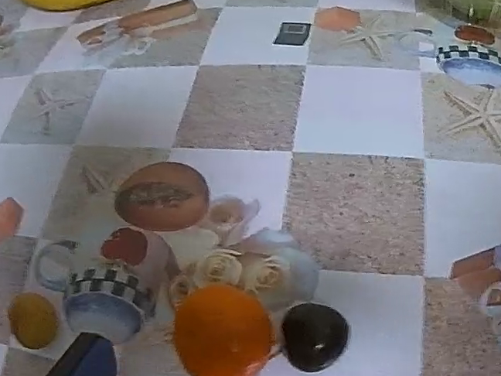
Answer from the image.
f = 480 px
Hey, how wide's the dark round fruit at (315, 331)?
0.025 metres
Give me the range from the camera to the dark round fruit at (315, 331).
0.179 metres
